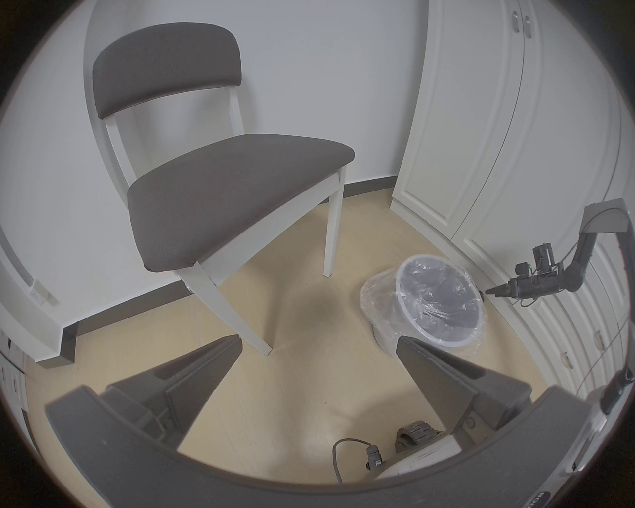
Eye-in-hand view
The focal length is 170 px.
**Question:** the camera and the spot at [172, 215] more than 10 inches apart? (Y/N)
**Answer:** N

**Question:** the camera and the spot at [295, 277] more than 40 inches apart? (Y/N)
**Answer:** N

**Question:** the camera and the spot at [340, 99] more than 10 inches apart? (Y/N)
**Answer:** Y

**Question:** the camera and the spot at [252, 327] more than 30 inches apart? (Y/N)
**Answer:** N

**Question:** the camera and the spot at [363, 121] more than 10 inches apart? (Y/N)
**Answer:** Y

